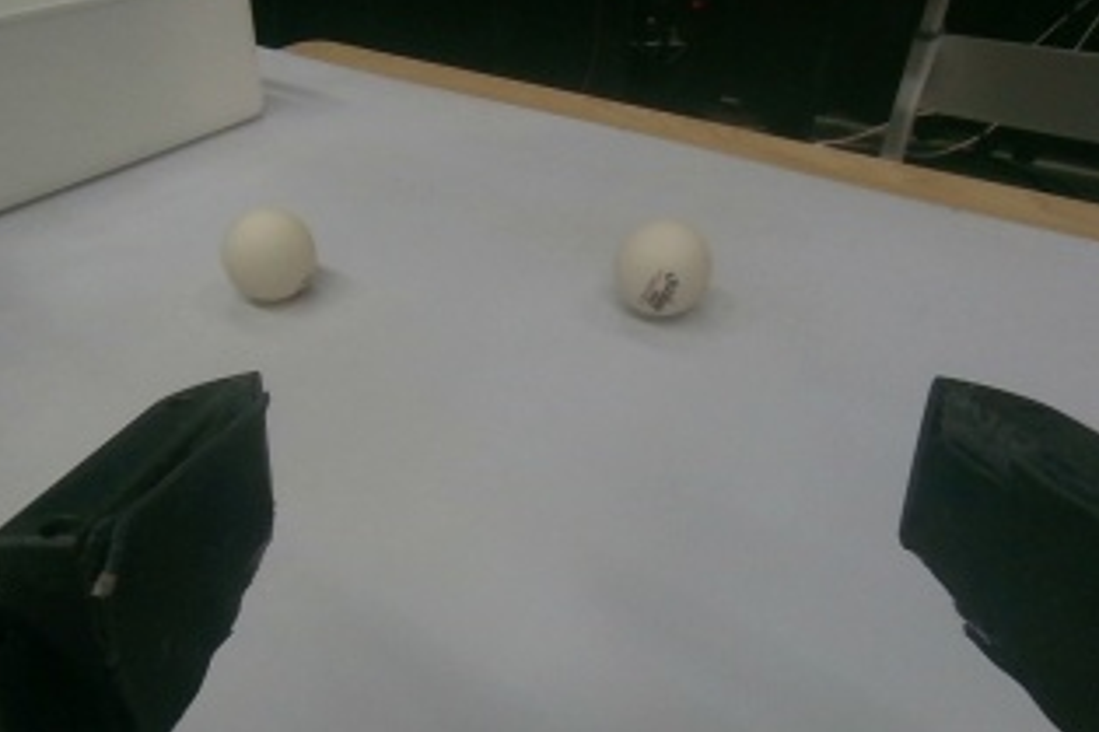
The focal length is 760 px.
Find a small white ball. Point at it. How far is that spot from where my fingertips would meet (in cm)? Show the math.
Where the fingertips would meet: at (569, 418), depth ≈ 11.2 cm
Small white ball: at (271, 243), depth ≈ 31.6 cm
Ahead = object depth - fingertip depth = 31.6 - 11.2 = 20.4 cm
Right of the fingertips ≈ -10.8 cm
Down from the fingertips ≈ -6.1 cm
Total distance = √(ahead² + right² + down²) = √(20.4² + (-10.8)² + (-6.1)²) = 23.9 cm
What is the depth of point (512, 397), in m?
0.285
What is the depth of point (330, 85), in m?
0.570
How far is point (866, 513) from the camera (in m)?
0.236
